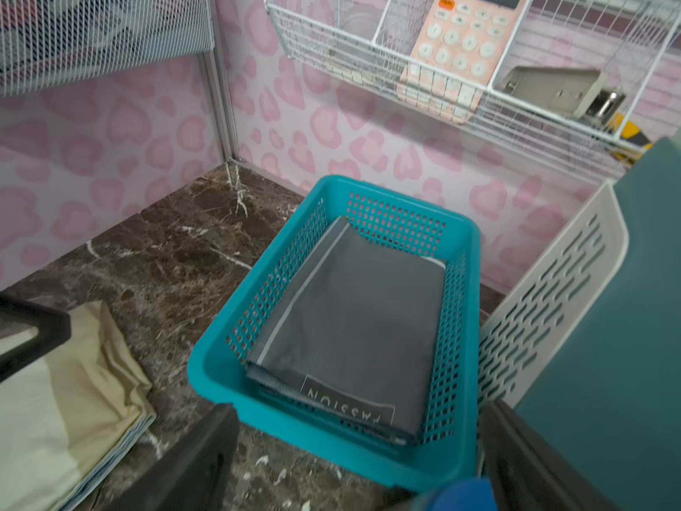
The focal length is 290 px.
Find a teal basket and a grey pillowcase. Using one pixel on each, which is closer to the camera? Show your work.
Teal basket: at (400, 222), depth ≈ 48.4 cm
Grey pillowcase: at (341, 352), depth ≈ 35.5 cm
Comparison: 35.5 < 48.4
Closer to the camera: grey pillowcase
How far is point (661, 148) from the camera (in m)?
0.188
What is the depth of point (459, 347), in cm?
31.6
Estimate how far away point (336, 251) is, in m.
0.454
